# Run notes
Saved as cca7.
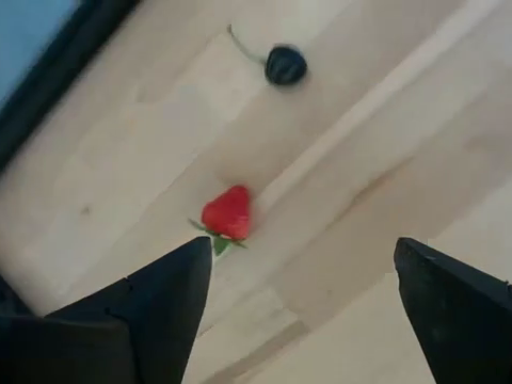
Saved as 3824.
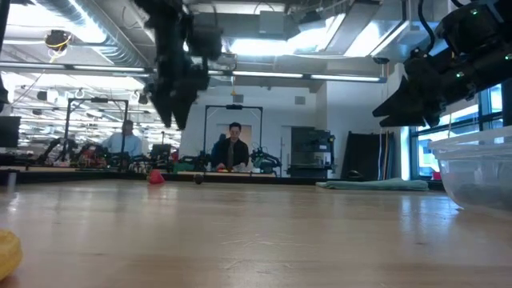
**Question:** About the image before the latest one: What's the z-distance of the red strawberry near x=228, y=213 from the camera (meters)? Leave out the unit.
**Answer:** 0.212

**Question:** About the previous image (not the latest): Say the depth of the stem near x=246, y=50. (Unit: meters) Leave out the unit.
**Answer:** 0.223

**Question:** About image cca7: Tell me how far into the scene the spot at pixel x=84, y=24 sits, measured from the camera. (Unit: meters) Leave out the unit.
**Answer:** 0.229

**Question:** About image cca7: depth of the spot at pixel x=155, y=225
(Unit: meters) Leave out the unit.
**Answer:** 0.250

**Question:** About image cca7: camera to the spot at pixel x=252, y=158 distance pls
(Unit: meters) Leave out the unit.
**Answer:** 0.230

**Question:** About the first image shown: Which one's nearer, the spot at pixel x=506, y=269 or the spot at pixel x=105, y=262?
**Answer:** spot at pixel x=506, y=269

